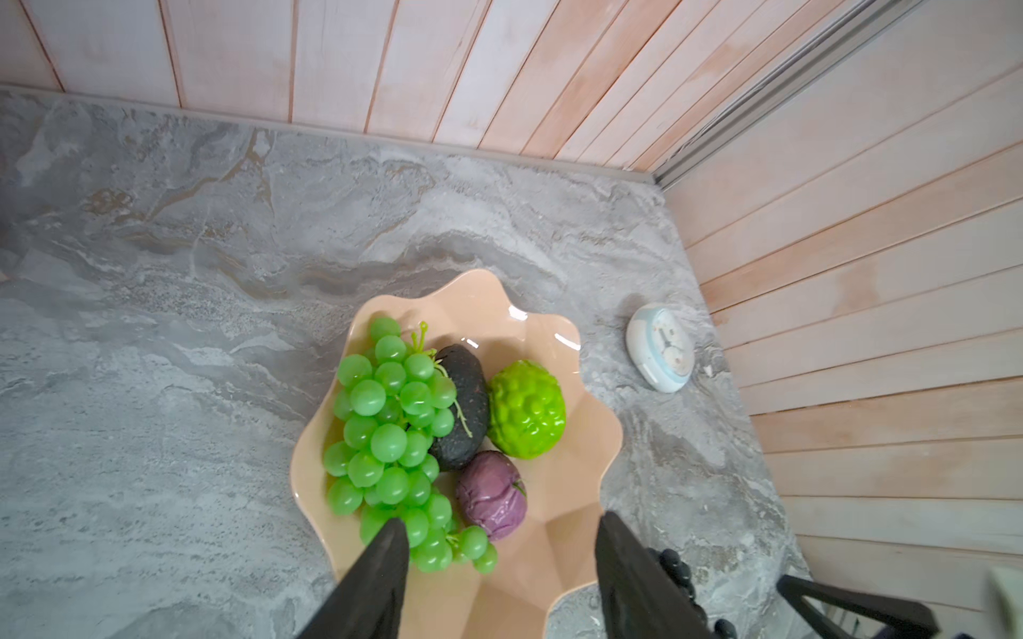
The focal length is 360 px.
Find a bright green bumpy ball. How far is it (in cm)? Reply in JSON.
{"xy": [527, 402], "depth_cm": 26.4}
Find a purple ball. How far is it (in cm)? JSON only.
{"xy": [492, 491], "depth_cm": 25.3}
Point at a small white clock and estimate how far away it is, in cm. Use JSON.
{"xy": [662, 353], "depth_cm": 45.9}
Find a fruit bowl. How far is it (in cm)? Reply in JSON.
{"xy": [460, 602], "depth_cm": 24.3}
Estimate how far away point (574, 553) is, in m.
0.281
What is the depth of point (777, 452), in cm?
63.6
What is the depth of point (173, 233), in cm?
24.7
